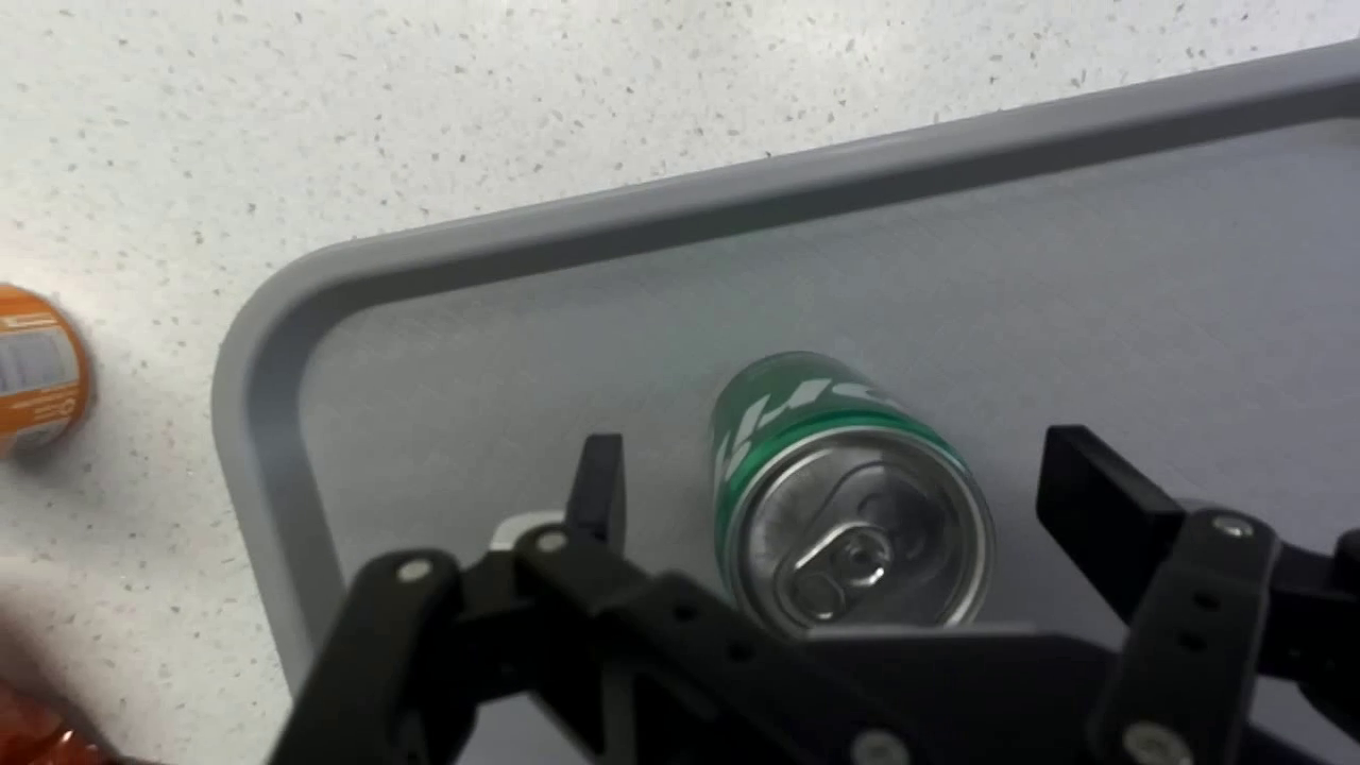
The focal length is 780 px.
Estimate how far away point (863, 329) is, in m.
0.260
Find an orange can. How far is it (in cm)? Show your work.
Position in the image: (45, 362)
Edges: (45, 300), (45, 444)
Span in the image = 444 - 300 = 144 px
True span: about 4.6 cm
Depth = focal length * true span / span in the image = 780 * 4.6 / 144 = 24.9 cm
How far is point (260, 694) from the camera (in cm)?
28.1
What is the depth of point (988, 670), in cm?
9.2
